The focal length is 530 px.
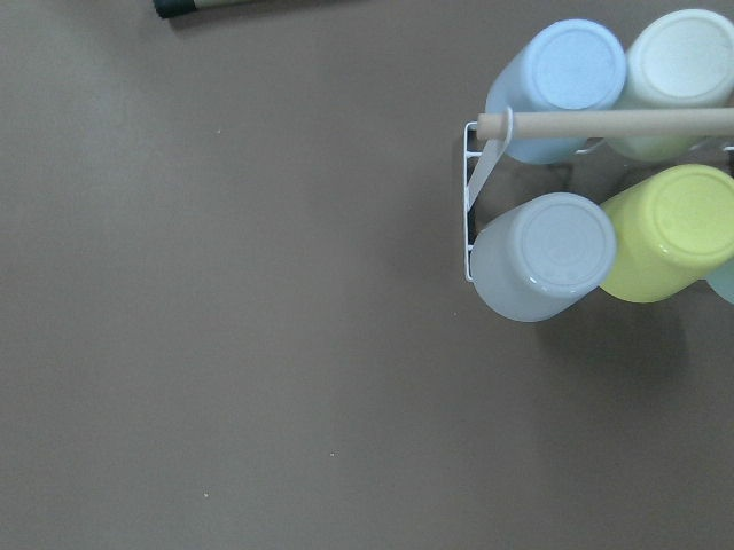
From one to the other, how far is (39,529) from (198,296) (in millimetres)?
233

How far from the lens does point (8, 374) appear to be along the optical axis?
1.497 feet

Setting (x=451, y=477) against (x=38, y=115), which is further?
(x=38, y=115)

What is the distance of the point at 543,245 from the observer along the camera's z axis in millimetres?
282

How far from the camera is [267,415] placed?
43.7cm

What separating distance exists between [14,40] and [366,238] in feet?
1.256

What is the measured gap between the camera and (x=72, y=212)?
0.470 metres

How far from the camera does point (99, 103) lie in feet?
1.580

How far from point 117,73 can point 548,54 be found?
38.4 centimetres

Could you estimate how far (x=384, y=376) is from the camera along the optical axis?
1.427 feet

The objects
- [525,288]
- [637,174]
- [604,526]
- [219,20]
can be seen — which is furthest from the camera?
[219,20]

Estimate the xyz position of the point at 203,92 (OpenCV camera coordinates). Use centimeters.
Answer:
(-14.6, -16.6, 47.6)

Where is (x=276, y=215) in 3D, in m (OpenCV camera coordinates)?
(-0.078, -0.054, 0.458)

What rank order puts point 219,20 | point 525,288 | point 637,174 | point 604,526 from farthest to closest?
1. point 219,20
2. point 637,174
3. point 604,526
4. point 525,288

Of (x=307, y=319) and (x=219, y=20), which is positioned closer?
(x=307, y=319)

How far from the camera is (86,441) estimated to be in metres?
0.445

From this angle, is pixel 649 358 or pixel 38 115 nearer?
pixel 649 358

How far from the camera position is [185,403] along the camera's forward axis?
44.3cm

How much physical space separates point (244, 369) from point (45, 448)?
18.2 cm

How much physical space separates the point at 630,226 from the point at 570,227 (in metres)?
0.042

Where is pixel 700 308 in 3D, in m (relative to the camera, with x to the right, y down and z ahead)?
(0.265, 0.024, 0.425)

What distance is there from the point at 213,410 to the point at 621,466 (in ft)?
1.074

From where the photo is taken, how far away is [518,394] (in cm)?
42.6
